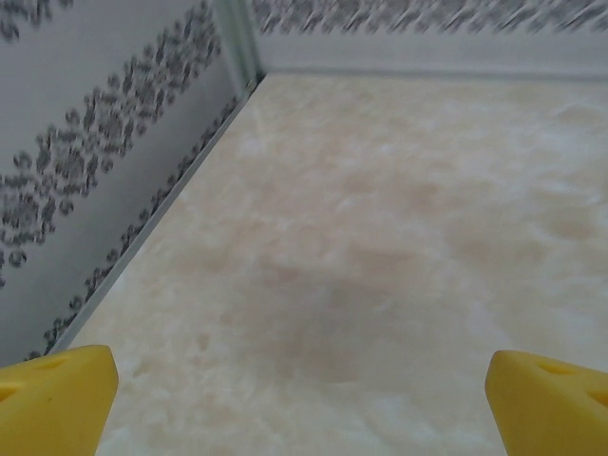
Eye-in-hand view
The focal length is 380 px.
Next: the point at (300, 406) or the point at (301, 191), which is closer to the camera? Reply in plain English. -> The point at (300, 406) and the point at (301, 191) differ in depth, and the closer of them is the point at (300, 406).
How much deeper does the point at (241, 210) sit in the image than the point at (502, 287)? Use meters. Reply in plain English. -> Taking the point at (502, 287) as the reference, the point at (241, 210) is farther away by 0.095 metres.
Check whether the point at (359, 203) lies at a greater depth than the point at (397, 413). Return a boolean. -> True
